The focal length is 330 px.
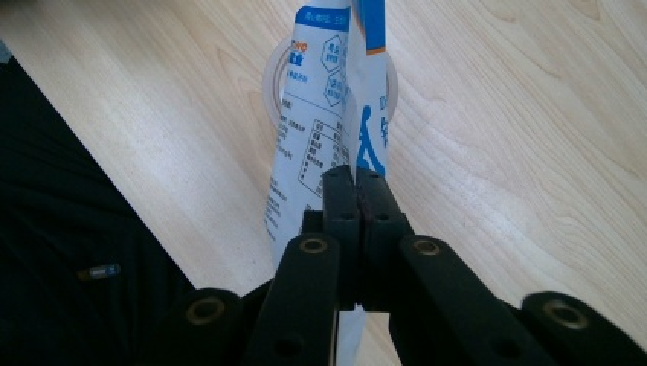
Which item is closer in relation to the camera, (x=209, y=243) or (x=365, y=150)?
(x=365, y=150)

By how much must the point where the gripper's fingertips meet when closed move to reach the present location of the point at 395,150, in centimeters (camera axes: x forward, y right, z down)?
(17.3, 5.4, -3.5)

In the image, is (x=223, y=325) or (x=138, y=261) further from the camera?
(x=138, y=261)

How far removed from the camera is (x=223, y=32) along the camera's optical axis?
0.930 ft

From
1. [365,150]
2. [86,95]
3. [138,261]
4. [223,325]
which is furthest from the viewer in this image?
[138,261]

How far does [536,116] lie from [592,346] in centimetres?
29.4

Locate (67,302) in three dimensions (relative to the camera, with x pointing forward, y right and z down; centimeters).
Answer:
(27.9, -21.6, 10.2)

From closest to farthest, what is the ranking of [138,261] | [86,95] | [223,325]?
[223,325], [86,95], [138,261]

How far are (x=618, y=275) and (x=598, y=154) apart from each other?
4.23 inches

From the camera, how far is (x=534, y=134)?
0.290m

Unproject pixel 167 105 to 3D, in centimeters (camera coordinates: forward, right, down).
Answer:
(28.0, -13.2, -6.5)

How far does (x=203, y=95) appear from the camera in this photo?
0.282m

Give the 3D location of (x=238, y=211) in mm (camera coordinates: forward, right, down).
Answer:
(280, -71, 24)

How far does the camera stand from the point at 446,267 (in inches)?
2.62

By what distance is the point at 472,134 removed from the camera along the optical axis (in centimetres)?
28.8

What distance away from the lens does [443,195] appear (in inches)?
11.27

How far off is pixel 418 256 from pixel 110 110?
299 mm

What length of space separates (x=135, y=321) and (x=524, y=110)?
0.403m

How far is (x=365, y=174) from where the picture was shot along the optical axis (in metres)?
0.116

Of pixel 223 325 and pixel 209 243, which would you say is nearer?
pixel 223 325

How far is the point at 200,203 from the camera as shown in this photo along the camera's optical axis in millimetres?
279

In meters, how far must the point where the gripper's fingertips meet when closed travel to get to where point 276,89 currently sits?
0.109

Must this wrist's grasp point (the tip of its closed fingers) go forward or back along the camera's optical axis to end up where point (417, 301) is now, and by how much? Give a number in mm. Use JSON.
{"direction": "back", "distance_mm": 48}

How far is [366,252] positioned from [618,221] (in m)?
0.326

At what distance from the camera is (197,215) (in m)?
0.279

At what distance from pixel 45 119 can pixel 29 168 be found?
1.84 inches

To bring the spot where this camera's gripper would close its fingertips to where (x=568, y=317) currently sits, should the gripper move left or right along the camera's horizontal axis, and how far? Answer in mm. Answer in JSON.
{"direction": "right", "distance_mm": 34}
